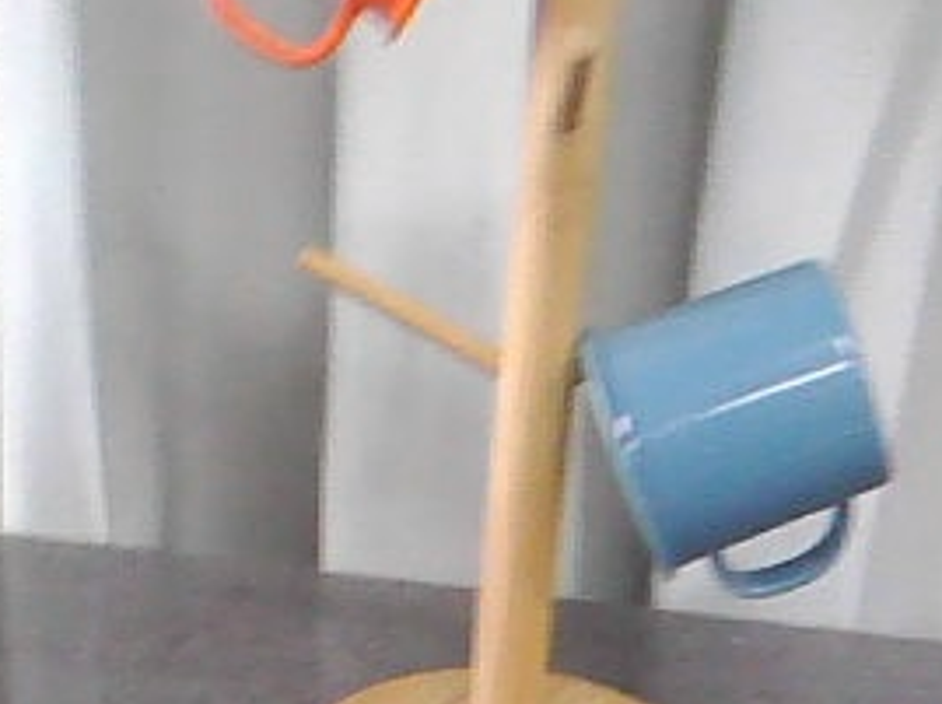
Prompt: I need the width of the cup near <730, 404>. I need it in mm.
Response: 68 millimeters

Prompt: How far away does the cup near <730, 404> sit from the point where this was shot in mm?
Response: 440 millimeters

